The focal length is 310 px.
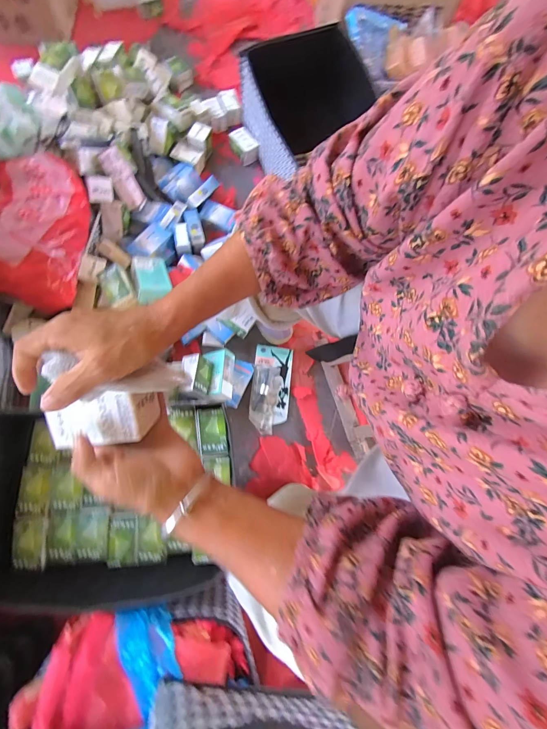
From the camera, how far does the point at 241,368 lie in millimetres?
732

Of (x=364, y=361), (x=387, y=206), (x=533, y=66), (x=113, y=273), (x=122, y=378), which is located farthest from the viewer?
(x=113, y=273)

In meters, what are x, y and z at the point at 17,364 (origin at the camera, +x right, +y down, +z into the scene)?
(-0.207, -0.002, 0.231)

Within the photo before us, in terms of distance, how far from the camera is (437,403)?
244 mm

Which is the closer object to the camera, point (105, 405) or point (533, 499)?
point (533, 499)

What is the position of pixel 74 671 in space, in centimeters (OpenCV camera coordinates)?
(-28.3, 42.3, 45.1)

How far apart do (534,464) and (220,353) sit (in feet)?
1.950

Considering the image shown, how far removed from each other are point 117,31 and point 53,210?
0.983m

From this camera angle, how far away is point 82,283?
0.645m

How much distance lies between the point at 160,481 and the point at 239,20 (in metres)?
1.479

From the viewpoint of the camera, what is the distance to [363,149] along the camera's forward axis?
22.3 centimetres

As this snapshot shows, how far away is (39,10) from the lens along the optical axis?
2.476 feet

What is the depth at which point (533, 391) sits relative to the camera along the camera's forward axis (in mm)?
158

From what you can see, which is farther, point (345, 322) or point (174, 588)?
point (174, 588)

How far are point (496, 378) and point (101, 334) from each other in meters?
0.256

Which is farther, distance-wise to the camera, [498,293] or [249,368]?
[249,368]

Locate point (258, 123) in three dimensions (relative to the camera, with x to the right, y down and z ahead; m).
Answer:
(-0.044, -0.650, 0.768)

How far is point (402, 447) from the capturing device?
0.874 feet

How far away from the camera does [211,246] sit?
28.06 inches

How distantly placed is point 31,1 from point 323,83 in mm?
866

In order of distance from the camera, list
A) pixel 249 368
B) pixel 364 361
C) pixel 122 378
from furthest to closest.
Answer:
pixel 249 368
pixel 364 361
pixel 122 378

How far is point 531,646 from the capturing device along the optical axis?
0.173 m

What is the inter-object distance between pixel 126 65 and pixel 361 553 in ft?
4.145
